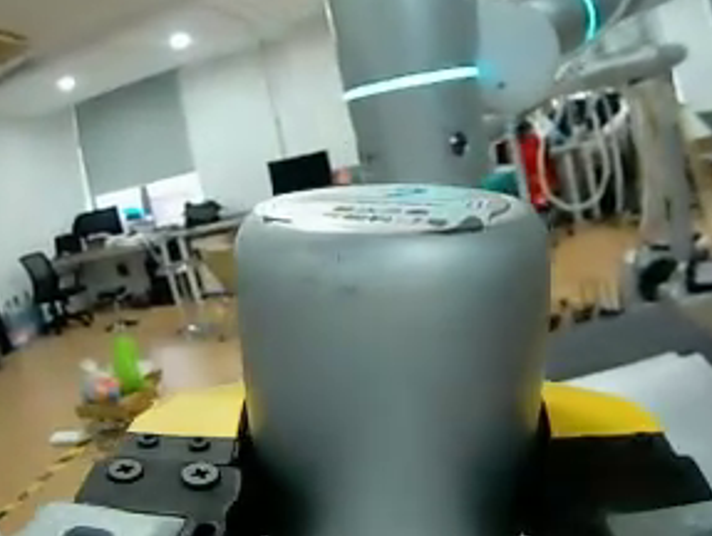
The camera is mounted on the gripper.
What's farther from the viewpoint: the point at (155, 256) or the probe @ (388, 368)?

The point at (155, 256).

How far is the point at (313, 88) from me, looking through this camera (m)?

Approximately 4.973 m.

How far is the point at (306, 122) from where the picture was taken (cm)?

Approximately 506.3 cm.

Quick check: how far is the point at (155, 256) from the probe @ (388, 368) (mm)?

Approximately 5315 mm.

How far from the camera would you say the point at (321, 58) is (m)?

Approximately 4.892 m.

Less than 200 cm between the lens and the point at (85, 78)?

No.

